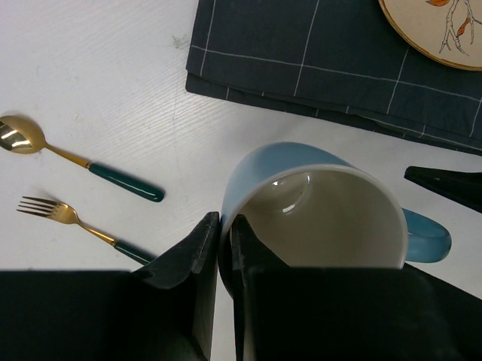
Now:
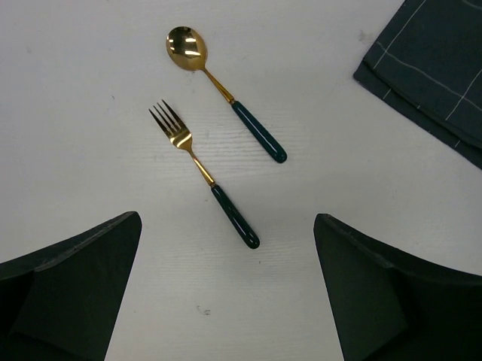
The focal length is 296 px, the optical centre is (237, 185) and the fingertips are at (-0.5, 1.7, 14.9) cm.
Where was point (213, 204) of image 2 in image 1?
[124, 257]
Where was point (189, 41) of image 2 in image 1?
[9, 136]
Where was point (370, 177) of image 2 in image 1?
[248, 177]
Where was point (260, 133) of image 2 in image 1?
[129, 185]
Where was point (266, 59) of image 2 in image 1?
[98, 109]
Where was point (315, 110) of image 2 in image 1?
[169, 138]
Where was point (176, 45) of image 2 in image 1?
[2, 144]
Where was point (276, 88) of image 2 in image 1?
[122, 133]
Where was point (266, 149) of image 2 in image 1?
[143, 196]
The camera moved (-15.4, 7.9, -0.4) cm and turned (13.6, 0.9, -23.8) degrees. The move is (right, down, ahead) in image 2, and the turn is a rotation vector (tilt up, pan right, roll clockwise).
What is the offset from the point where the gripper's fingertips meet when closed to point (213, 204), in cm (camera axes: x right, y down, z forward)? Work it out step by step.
Match in image 1: (124, 257)
Lens distortion: small
Corrected for the turn = (124, 257) rotated by (-13.6, -0.9, 23.8) degrees = (75, 277)
Parallax in x = 75 − 213 = -138 px
Pixels from centre = 75 − 237 = -162 px
Depth = (focal length × move right − pixels from centre × move ahead) ÷ parallax = (296 × (-15.4) − (-162) × (-0.4)) ÷ (-138) = (-4558.4 − 64.8) ÷ (-138) = -4623.2 ÷ (-138) = 33.5 cm
Right of the camera = (x − centre x) × depth ÷ focal length = (213 − 237) × 33.5 ÷ 296 = -2.7 cm
Down from the camera = (y − centre y) × depth ÷ focal length = (204 − 185) × 33.5 ÷ 296 = 2.2 cm
Offset = (right, down, depth) − fingertips = (-2.7, 2.2, 33.5) − (-0.5, 1.7, 14.9) = (-2.2, 0.5, 18.6) cm
Between the fingers? no
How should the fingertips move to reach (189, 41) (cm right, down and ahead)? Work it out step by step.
Match in image 1: (9, 136)
Lens distortion: small
Corrected for the turn = (9, 136) rotated by (-13.6, -0.9, 23.8) degrees = (36, 119)
Parallax in x = 36 − 189 = -153 px
Pixels from centre = 36 − 237 = -201 px
Depth = (focal length × move right − pixels from centre × move ahead) ÷ parallax = (296 × (-15.4) − (-201) × (-0.4)) ÷ (-153) = (-4558.4 − 80.4) ÷ (-153) = -4638.8 ÷ (-153) = 30.3 cm
Right of the camera ≈ -5.0 cm
Down from the camera ≈ -14.9 cm
Offset = (right, down, depth) − fingertips = (-5.0, -14.9, 30.3) − (-0.5, 1.7, 14.9) = (-4.5, -16.6, 15.4) cm
Between the fingers? no
